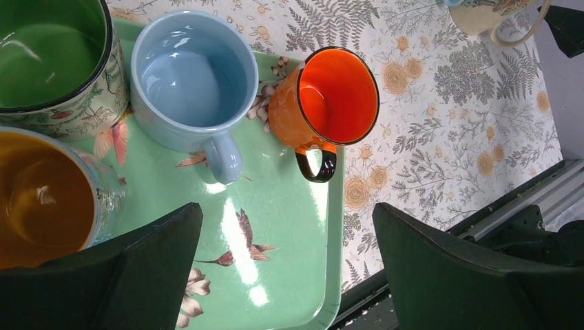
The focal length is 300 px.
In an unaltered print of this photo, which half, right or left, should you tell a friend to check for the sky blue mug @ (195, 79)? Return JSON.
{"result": "left"}
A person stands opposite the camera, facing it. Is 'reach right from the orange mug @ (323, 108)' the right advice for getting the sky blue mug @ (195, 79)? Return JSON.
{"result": "yes"}
